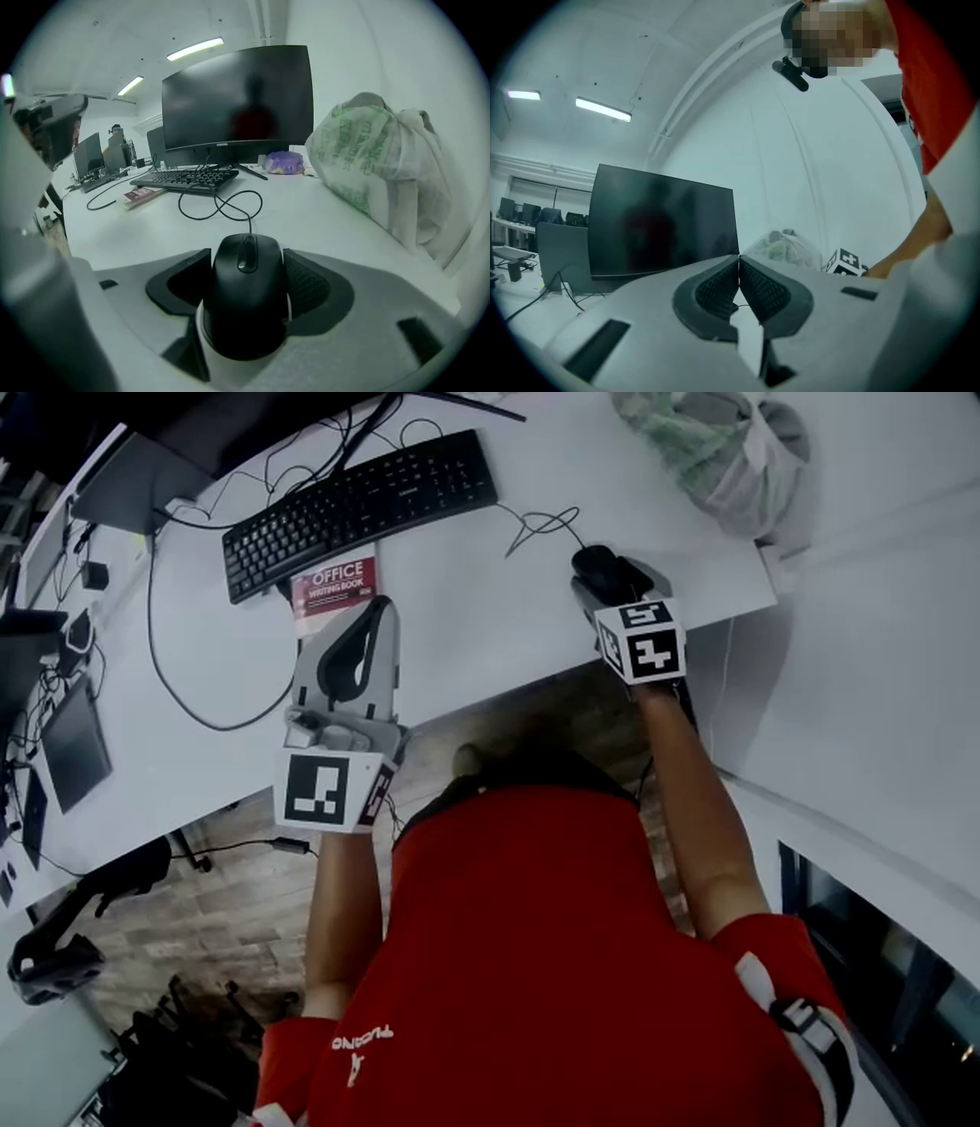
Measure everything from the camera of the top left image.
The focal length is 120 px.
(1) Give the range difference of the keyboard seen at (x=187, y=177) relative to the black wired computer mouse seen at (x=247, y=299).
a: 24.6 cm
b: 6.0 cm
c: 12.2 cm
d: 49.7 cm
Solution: a: 24.6 cm
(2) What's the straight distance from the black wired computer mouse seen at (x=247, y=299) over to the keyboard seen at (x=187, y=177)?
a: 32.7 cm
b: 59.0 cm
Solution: a: 32.7 cm
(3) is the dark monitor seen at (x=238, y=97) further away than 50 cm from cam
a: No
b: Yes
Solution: a: No
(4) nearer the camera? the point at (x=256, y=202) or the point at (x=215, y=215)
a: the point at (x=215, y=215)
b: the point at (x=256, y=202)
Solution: a: the point at (x=215, y=215)
